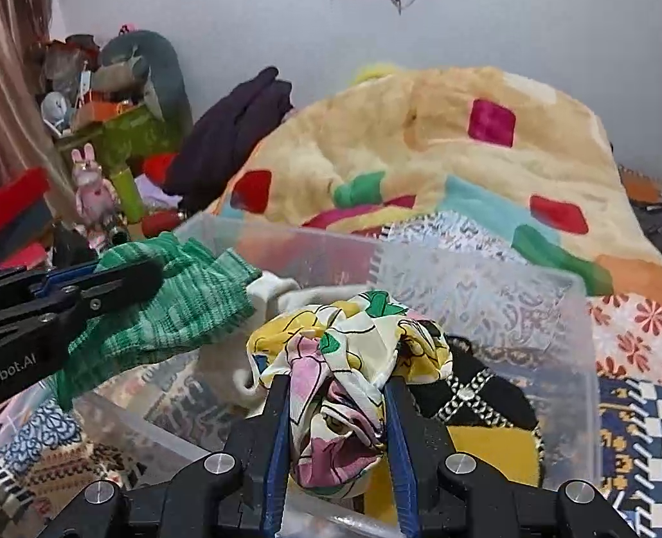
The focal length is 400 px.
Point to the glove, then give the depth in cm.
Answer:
(179,298), 16.5 cm

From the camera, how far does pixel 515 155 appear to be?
1.941 feet

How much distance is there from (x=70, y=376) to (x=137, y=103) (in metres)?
1.76

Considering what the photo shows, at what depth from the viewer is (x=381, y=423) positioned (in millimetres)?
105

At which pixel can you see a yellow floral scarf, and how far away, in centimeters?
(346,343), 12.2 centimeters

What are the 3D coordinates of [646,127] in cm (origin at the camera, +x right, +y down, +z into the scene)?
(125.0, -59.1, 114.0)

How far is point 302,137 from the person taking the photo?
2.542 feet

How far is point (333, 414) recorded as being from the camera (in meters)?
0.10

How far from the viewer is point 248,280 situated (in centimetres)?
18.4

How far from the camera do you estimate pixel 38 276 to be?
0.528 ft

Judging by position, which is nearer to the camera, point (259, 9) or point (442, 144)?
point (442, 144)

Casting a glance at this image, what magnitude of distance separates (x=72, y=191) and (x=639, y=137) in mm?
2446

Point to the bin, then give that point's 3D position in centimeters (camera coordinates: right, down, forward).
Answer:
[571,317], at (12.7, 2.4, 18.2)

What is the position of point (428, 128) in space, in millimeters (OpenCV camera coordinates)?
(171, -250, 659)

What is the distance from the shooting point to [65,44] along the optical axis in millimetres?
1408

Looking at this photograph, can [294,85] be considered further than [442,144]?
Yes

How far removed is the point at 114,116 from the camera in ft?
4.52

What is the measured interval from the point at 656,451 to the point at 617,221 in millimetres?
430

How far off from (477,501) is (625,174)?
1585mm

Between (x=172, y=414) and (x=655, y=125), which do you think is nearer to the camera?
(x=172, y=414)
